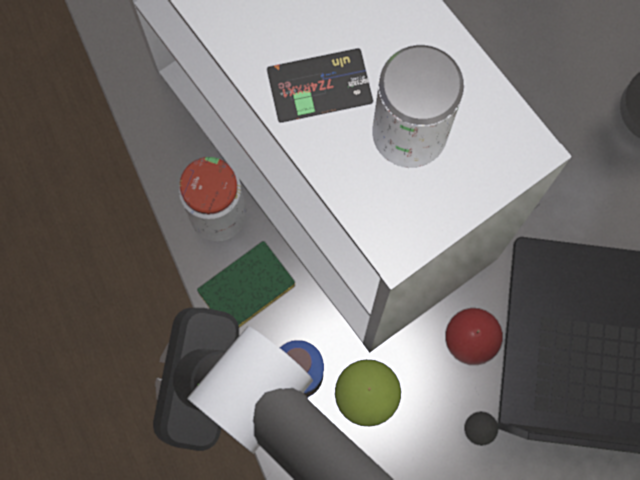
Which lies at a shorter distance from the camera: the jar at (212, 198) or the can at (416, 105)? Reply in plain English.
The can, I think.

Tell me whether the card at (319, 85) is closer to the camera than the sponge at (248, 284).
Yes.

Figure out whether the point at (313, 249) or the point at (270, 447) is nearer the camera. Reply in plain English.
The point at (270, 447) is in front.

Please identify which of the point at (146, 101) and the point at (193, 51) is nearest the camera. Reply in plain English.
The point at (193, 51), I think.

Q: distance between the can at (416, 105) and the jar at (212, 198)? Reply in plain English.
Around 0.4 meters.

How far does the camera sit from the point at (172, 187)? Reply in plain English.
1.4 meters or so.

